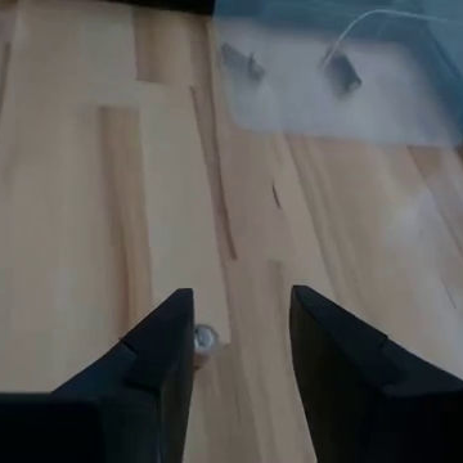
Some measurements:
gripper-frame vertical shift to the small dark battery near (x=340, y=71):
6.0 centimeters up
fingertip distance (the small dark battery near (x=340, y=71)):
25.9 centimeters
